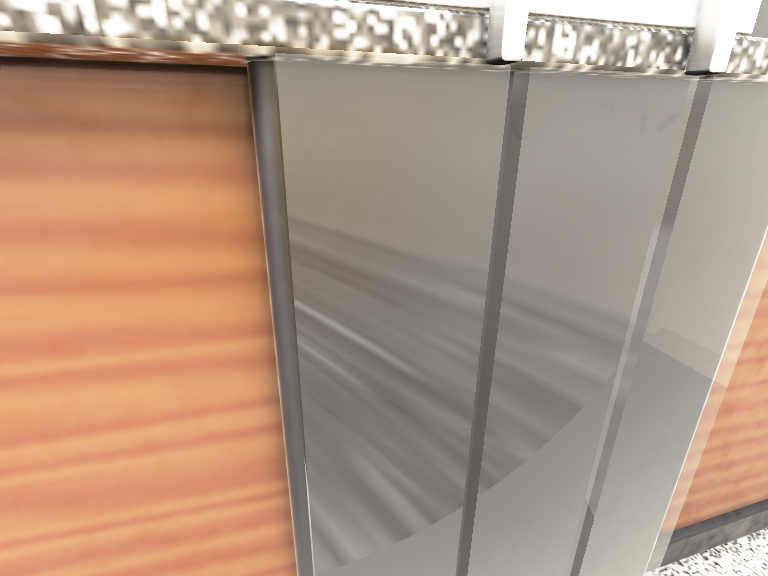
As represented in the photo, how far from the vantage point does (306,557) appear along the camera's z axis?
0.56 metres

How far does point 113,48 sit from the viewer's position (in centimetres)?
28.9

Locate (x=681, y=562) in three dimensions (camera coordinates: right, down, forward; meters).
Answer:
(0.661, 0.610, 0.931)

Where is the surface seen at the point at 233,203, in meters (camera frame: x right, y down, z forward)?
(-0.147, -0.083, 0.409)

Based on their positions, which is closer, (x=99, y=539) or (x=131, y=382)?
(x=131, y=382)

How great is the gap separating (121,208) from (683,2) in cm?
55.0

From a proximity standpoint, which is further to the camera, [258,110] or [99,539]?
[99,539]

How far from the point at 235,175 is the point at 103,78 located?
12.3 centimetres

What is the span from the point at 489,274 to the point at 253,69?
312mm

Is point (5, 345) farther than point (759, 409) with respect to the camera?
No

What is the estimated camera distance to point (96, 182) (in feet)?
1.21

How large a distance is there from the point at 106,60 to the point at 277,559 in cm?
63.3

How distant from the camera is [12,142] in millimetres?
342

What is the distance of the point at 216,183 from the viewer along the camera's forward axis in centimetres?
39.8

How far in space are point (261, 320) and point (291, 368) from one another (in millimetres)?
63

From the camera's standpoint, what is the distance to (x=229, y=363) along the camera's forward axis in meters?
0.47

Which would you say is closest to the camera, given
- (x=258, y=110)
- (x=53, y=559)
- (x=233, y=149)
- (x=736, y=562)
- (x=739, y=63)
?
(x=258, y=110)

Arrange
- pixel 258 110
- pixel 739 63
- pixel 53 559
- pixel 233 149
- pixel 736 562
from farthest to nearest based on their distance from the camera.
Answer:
1. pixel 736 562
2. pixel 53 559
3. pixel 739 63
4. pixel 233 149
5. pixel 258 110

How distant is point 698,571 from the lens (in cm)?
91.3

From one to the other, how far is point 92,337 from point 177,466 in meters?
0.19

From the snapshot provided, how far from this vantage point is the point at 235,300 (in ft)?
1.46

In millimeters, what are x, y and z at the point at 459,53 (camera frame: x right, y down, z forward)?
(62, -193, 345)

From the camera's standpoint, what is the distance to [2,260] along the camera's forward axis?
37.0 cm
